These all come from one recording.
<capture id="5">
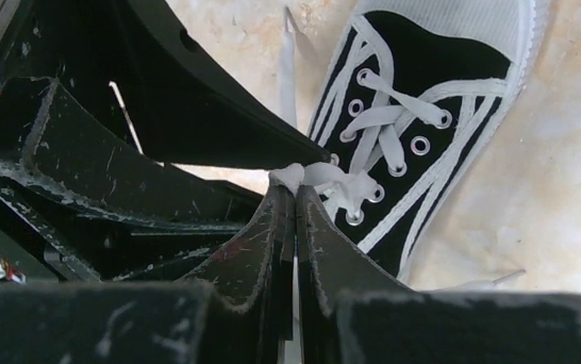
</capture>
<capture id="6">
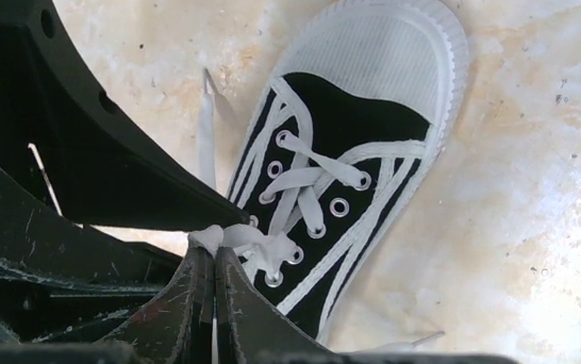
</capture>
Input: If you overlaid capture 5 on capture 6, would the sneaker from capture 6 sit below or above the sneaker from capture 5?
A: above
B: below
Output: B
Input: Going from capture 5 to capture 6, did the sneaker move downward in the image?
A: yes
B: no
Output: A
